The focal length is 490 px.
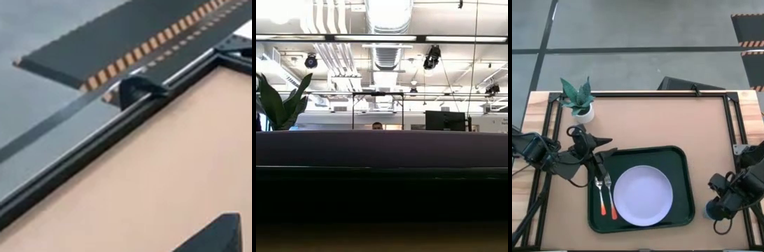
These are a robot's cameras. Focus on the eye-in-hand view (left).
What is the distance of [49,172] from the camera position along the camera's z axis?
2.207 ft

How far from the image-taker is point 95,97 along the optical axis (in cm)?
257.7

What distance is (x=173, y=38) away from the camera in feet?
9.650

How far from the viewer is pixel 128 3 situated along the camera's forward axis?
3.379 metres

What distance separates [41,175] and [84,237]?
0.111 meters

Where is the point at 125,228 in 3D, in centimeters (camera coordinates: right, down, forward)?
(0.1, 12.3, 60.6)

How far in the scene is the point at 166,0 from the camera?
336.4cm

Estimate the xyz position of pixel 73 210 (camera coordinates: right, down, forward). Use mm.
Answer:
(-60, 104, 641)

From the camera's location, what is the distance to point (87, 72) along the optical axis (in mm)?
2770

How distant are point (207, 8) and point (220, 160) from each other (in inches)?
105.20

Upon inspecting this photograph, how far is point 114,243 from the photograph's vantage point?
0.589m

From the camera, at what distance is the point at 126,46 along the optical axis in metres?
2.941

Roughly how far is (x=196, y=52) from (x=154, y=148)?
2.138 m

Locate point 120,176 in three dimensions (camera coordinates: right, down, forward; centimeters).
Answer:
(-0.4, 6.8, 68.1)

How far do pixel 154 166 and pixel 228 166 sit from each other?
102 millimetres

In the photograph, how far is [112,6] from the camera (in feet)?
11.025

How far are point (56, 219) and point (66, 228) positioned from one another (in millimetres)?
21
